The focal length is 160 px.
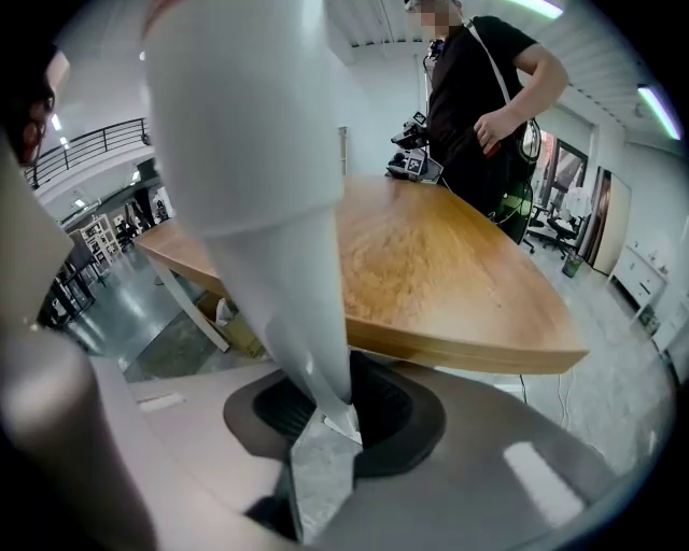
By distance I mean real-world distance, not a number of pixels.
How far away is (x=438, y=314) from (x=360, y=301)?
0.044 m

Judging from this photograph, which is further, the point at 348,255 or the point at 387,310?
the point at 348,255

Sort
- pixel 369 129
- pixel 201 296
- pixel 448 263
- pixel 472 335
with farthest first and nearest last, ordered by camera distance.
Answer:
pixel 369 129
pixel 201 296
pixel 448 263
pixel 472 335

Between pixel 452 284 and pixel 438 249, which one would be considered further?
pixel 438 249

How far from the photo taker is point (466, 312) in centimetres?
7.6

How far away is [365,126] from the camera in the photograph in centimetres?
220.8

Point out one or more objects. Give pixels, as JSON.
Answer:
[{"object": "white broom handle", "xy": [270, 195]}]

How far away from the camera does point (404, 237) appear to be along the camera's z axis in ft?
0.497

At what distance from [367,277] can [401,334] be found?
0.151 ft

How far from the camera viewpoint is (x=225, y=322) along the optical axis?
30.32 inches

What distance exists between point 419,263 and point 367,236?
61 mm

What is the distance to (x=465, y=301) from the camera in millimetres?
82

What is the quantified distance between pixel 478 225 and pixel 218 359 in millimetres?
1260

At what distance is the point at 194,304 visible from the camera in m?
0.736

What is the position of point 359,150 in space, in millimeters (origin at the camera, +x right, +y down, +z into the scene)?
(319, -2163, 2484)

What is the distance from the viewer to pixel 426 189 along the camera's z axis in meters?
0.379

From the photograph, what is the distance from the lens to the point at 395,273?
10.9 cm

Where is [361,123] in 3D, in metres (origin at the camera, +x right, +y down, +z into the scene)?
(0.345, -2.551, 2.200)
